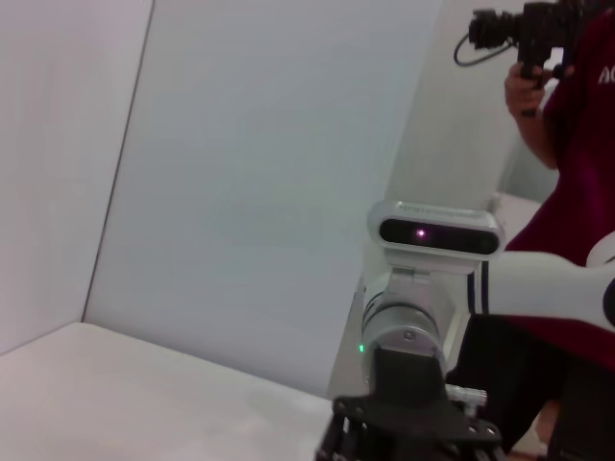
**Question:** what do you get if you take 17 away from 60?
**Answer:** 43

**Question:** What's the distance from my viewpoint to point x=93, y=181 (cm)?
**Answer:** Depth: 85.1 cm.

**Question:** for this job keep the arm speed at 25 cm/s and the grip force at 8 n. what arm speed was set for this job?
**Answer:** 25 cm/s

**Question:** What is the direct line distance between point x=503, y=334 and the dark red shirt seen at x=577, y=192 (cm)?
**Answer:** Just about 28.7 cm.

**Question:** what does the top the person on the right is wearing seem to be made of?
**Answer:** it looks like it's made of soft fabric.

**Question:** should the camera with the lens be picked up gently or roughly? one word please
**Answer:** gently

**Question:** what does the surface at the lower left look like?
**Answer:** it's a plain, smooth white surface with white panels around it.

